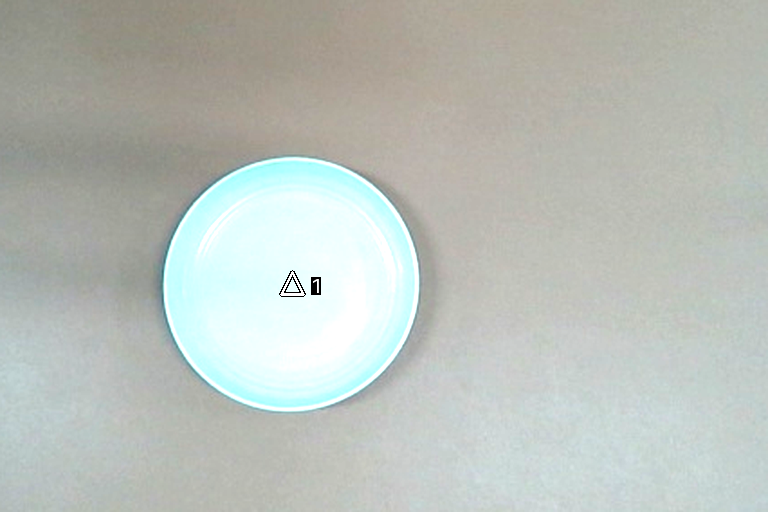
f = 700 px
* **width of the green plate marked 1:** 0.20 meters
